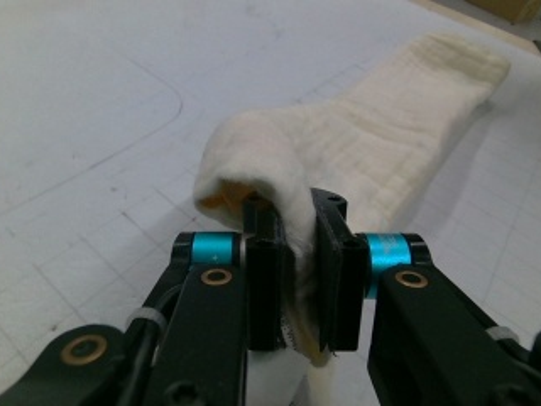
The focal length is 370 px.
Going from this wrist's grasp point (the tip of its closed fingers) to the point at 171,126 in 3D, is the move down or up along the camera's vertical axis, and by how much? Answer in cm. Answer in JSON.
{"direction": "up", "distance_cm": 5.1}

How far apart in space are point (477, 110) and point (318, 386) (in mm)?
252

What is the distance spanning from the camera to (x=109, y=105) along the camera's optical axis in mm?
207

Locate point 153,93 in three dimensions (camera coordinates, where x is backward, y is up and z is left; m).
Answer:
(-0.222, 0.067, 0.072)

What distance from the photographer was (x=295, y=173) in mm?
110

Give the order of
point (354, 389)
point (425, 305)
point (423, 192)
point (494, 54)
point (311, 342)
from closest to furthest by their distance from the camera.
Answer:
1. point (425, 305)
2. point (311, 342)
3. point (354, 389)
4. point (423, 192)
5. point (494, 54)

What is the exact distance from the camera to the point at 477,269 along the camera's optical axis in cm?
17.8

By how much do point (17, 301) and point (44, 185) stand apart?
58mm

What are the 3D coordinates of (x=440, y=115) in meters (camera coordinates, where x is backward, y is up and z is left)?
(-0.227, 0.053, -0.103)

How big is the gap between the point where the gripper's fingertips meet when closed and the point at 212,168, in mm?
29

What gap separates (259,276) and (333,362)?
2.51 inches

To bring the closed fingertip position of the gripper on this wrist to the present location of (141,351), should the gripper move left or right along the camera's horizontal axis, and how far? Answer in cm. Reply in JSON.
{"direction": "left", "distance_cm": 2.5}

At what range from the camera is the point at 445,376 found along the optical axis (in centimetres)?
4.9

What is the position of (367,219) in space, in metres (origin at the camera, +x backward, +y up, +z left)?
(-0.164, -0.007, -0.043)

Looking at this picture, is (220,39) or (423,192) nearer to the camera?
(423,192)

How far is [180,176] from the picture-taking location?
0.595 ft

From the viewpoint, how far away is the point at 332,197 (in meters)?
0.11

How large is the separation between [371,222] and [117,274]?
0.11m

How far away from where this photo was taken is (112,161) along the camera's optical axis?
0.589ft

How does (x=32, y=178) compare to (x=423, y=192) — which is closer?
(x=32, y=178)

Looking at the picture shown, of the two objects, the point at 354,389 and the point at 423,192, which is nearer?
the point at 354,389

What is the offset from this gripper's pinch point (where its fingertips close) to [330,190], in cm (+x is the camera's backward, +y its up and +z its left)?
(-5.2, 1.3, -2.2)

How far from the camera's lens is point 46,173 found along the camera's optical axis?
167 mm

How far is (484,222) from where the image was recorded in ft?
0.66

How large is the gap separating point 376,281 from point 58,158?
0.533 feet

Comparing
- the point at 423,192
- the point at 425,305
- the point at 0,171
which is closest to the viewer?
the point at 425,305

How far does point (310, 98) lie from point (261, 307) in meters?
0.20
